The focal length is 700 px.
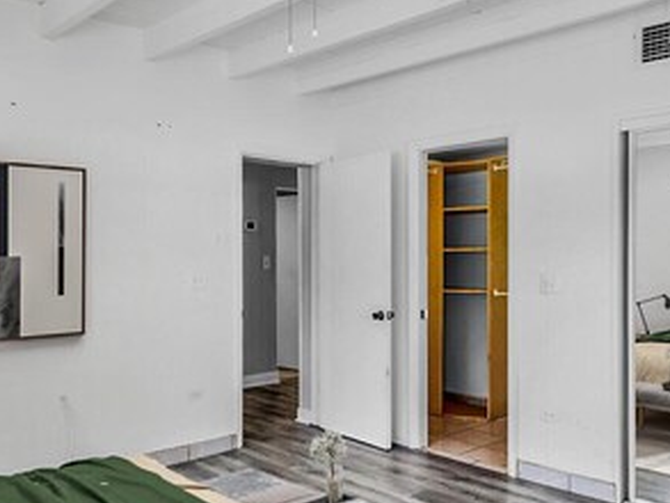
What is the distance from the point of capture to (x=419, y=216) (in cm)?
506

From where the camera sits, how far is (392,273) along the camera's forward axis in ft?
16.8

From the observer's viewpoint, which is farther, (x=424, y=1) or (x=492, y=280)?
(x=492, y=280)

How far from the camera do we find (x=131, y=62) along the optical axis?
4416mm

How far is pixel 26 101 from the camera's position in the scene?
3.96m

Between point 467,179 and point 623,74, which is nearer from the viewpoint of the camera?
point 623,74

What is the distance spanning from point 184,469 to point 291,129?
258cm

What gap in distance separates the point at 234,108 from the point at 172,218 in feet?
3.12

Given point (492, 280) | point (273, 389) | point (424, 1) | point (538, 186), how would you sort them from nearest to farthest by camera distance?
1. point (424, 1)
2. point (538, 186)
3. point (492, 280)
4. point (273, 389)

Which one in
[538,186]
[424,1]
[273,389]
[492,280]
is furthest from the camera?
[273,389]

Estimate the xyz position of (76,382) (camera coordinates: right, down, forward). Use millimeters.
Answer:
(-1542, 783, 4142)

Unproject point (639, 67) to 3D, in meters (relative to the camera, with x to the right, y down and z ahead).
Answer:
(1.65, -1.00, 3.87)

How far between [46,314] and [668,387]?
3553 mm

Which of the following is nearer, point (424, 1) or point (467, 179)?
point (424, 1)

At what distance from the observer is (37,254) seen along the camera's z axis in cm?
391

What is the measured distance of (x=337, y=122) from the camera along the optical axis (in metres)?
5.60

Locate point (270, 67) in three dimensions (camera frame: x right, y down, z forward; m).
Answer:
(-0.43, -1.23, 4.71)

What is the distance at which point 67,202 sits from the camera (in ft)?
13.2

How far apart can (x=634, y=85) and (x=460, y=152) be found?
2537mm

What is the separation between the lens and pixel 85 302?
415cm

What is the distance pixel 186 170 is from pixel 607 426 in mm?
3035

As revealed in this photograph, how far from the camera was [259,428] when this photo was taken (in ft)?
18.3

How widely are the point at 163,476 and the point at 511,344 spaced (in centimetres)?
258
